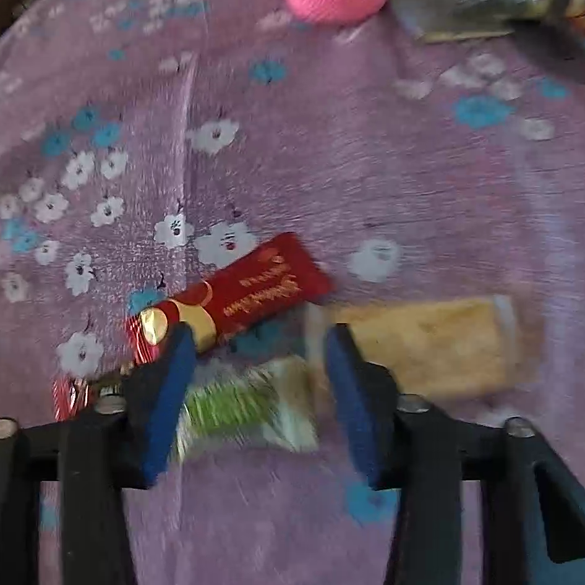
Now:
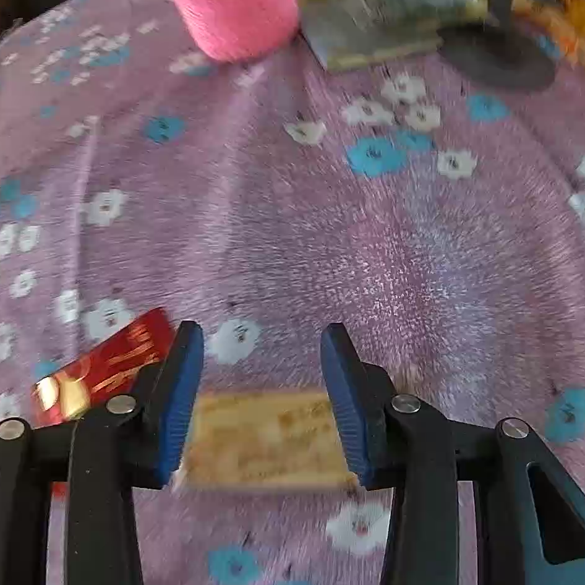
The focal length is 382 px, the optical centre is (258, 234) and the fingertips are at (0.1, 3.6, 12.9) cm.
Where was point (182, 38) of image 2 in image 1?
out of view
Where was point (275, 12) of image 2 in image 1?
out of view
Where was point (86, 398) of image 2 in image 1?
[211, 324]
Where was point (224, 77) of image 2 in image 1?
[319, 36]
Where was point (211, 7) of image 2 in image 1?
out of view
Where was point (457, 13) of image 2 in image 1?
[522, 9]
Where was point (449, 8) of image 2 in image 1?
[517, 4]
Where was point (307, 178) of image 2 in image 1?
[423, 123]
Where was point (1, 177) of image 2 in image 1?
[74, 107]
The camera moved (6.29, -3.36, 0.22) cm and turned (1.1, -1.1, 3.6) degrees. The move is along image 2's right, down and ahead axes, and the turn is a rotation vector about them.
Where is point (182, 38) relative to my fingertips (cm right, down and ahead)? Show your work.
In image 1: out of view, so can't triangulate
Depth ≈ 28.6 cm
Right of the camera ≈ -6.3 cm
Down from the camera ≈ -16.5 cm
From the fingertips = (right, down, depth) − fingertips = (-6.3, -16.5, 28.6) − (0.1, 3.6, 12.9) = (-6.4, -20.1, 15.7) cm
If I closed now, would that point be between the fingertips? no
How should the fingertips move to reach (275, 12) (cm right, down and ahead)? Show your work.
In image 1: out of view, so can't triangulate
Depth ≈ 22.7 cm
Right of the camera ≈ 1.2 cm
Down from the camera ≈ -15.0 cm
From the fingertips = (right, down, depth) − fingertips = (1.2, -15.0, 22.7) − (0.1, 3.6, 12.9) = (1.1, -18.6, 9.8) cm
If I closed now, would that point be between the fingertips? no
